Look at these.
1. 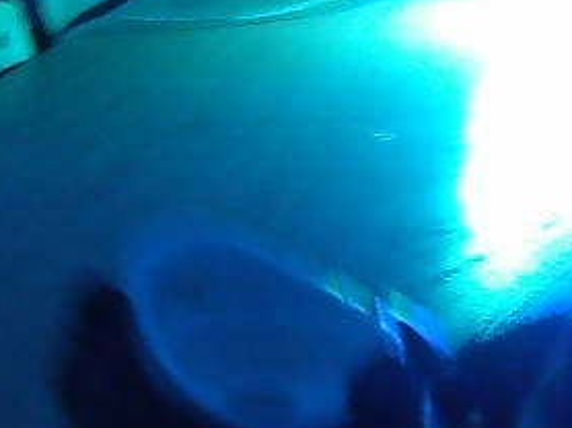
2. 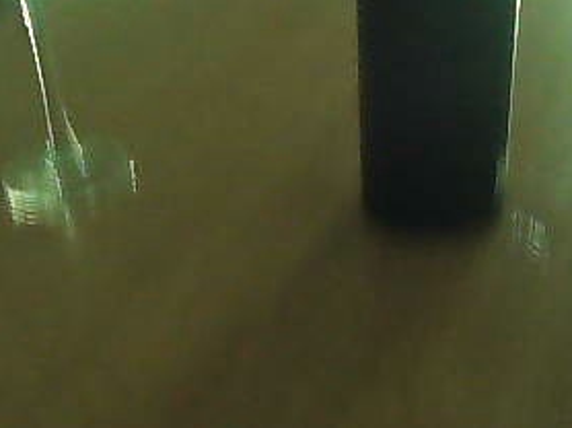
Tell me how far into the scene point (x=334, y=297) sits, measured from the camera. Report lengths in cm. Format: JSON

{"value_cm": 39.1}

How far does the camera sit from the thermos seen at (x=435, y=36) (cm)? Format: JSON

{"value_cm": 39.1}

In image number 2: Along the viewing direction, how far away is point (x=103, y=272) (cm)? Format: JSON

{"value_cm": 42.8}

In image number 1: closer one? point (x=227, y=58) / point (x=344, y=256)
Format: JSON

{"value": "point (x=344, y=256)"}

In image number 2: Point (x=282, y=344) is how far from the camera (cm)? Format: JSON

{"value_cm": 36.5}

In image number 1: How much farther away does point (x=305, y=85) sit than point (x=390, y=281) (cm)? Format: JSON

{"value_cm": 42.5}

